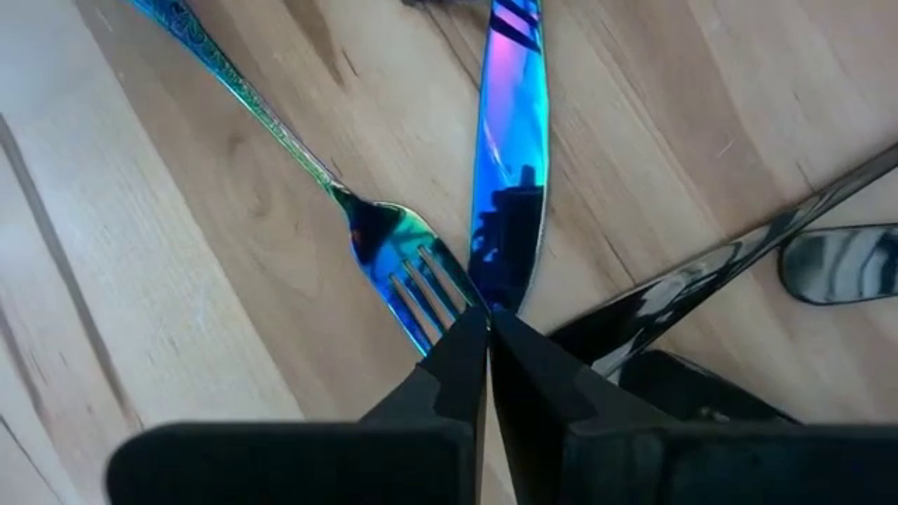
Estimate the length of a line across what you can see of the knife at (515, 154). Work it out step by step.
True span ≈ 2.0 cm
Endpoints: (476, 152), (548, 157)
Span in pixels = √((548 - 476)² + (157 - 152)²) = 72 px
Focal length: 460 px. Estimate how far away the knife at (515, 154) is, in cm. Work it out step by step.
Depth = focal length × true span / span in pixels = 460 × 2.0 / 72 = 12.8 cm
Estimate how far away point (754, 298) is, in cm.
11.9
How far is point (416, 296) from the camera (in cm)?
13.3
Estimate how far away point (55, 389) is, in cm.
15.3
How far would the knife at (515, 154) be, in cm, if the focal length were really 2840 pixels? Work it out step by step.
Depth = focal length × true span / span in pixels = 2840 × 2.0 / 72 = 78.9 cm
